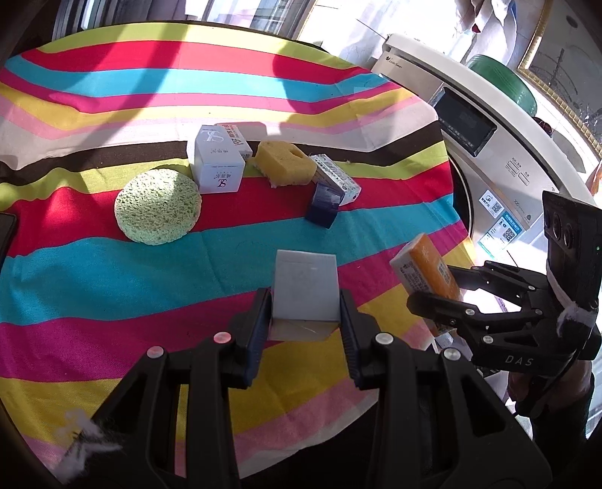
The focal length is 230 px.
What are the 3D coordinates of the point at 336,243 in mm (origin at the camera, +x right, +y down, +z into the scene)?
(33, 6, 228)

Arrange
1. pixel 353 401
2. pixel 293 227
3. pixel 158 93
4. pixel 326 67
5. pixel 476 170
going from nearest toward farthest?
pixel 353 401
pixel 293 227
pixel 158 93
pixel 476 170
pixel 326 67

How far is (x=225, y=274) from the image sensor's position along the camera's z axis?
6.32 inches

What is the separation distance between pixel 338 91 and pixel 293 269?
52.5 cm

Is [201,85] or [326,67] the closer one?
[201,85]

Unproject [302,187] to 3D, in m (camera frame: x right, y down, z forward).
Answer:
(-0.001, -0.058, 0.266)

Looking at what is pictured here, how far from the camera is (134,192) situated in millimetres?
152

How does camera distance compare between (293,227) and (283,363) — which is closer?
(283,363)

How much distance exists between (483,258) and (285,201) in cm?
49.2

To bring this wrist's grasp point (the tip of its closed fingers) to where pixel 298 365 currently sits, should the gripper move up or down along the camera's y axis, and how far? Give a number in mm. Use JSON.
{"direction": "down", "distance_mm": 49}

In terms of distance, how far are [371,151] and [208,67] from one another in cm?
37.6

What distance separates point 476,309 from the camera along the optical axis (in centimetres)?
11.5

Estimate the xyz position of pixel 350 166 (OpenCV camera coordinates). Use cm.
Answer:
(7.7, -11.7, 36.6)

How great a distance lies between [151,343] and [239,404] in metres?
0.063

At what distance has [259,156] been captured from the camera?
244mm

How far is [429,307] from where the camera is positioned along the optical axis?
0.138 m

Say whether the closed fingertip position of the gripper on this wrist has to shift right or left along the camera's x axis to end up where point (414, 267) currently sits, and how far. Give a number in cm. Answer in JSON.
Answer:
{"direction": "right", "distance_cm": 7.7}

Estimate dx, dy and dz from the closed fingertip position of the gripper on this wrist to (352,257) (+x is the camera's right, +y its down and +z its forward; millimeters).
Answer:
(48, -15, 93)

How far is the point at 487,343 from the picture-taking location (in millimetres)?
85

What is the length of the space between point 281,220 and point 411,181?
339 millimetres

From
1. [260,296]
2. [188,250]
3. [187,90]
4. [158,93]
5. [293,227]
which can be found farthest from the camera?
[187,90]

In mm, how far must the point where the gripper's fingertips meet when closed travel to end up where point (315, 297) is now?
25

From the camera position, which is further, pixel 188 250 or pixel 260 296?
pixel 188 250

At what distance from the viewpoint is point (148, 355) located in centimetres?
6.0

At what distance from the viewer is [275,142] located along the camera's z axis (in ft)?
0.851

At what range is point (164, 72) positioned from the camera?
288 mm

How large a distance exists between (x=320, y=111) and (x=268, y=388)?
0.506m
